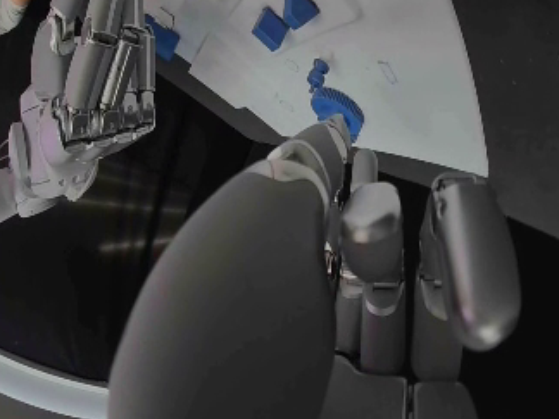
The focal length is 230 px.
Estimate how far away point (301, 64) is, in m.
0.208
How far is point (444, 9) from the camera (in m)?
0.085
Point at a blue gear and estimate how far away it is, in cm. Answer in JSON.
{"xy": [325, 102], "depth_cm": 22.5}
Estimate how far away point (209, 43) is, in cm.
25.2
